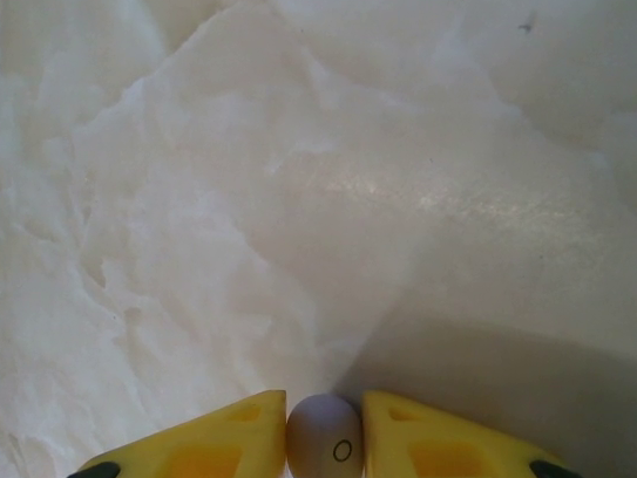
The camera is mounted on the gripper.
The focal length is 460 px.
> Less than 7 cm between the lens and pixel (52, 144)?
no
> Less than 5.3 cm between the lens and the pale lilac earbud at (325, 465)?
no
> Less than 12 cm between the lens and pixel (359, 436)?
yes
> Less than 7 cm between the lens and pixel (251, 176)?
no
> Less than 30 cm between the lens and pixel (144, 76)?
yes
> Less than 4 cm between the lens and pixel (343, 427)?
no
